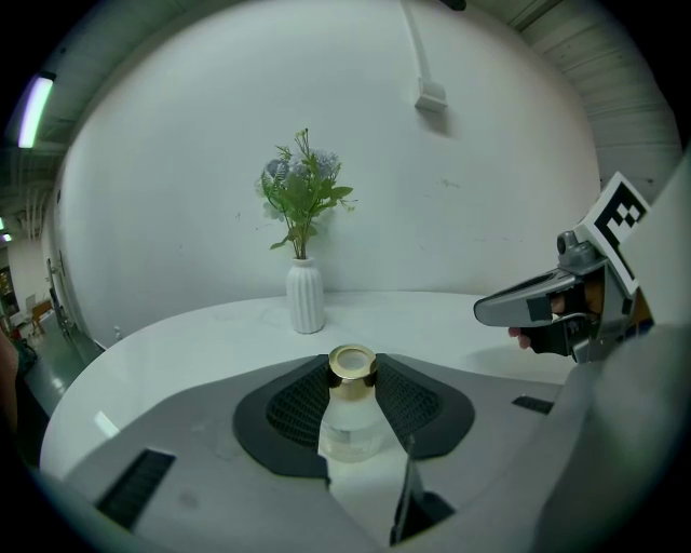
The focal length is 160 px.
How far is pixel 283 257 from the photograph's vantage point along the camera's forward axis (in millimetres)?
403

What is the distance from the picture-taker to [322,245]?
1.318 ft

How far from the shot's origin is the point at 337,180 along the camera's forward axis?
36.0 cm

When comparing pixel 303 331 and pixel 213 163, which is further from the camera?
pixel 213 163

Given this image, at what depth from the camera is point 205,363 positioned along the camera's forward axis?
0.170 meters

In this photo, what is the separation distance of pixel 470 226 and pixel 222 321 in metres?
0.668

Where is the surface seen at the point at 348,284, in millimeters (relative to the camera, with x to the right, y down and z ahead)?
(1, 22, 433)

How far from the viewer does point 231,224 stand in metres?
0.370

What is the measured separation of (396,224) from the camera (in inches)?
15.61

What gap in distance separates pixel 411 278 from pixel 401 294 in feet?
0.190

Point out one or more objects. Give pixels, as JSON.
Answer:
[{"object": "small clear bottle", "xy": [351, 417]}]

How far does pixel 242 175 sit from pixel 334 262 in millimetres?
335

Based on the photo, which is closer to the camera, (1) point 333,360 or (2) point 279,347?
(1) point 333,360

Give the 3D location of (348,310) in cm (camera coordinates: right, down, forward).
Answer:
(0.1, 7.3, 33.9)

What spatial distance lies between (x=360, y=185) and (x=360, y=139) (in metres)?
0.119

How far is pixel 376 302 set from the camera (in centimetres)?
37.3

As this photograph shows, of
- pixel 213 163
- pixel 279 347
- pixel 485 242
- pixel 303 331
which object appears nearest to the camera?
pixel 279 347

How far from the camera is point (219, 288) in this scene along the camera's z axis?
0.416 metres
